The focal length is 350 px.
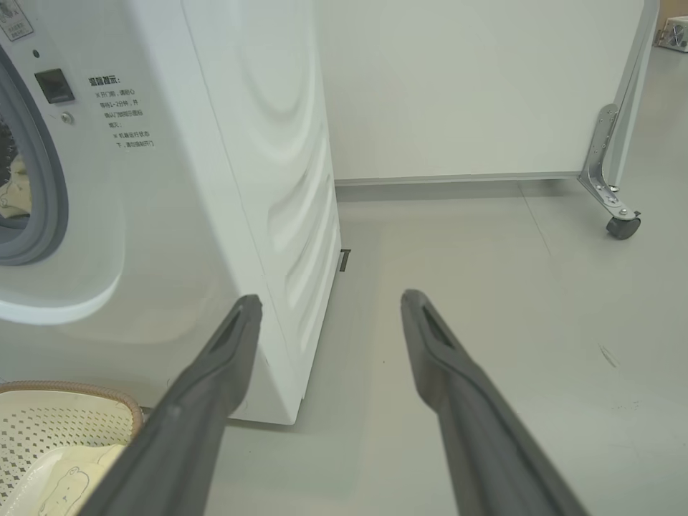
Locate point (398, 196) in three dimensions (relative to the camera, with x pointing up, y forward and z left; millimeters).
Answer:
(171, 1009, -152)

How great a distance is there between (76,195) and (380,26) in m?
0.666

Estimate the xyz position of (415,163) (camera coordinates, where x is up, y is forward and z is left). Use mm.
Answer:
(236, 894, -177)

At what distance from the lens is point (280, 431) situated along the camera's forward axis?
1.656 feet

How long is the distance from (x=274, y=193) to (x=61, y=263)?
0.236 metres

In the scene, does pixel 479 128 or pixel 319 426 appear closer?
pixel 319 426

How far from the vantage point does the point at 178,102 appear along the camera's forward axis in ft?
0.735

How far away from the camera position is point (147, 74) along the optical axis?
205mm

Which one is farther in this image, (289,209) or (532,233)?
(532,233)

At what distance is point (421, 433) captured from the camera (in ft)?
1.598

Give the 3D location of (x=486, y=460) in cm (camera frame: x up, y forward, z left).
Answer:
(-3.8, 6.7, -2.7)

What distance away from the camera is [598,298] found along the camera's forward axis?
0.644 meters

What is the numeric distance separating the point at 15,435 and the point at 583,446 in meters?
0.752

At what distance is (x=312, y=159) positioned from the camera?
52.7 centimetres

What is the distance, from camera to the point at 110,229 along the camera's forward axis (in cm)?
31.2

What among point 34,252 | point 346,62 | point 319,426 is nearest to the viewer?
point 34,252

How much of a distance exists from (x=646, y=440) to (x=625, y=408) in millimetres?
44

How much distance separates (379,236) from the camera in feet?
2.827

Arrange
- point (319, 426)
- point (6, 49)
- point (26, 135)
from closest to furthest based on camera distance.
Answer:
point (6, 49)
point (26, 135)
point (319, 426)

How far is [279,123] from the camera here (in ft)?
1.293

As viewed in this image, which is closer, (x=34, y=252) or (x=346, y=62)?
(x=34, y=252)

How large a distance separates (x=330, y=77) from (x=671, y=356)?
0.799 m

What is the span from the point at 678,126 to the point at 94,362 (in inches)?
67.96
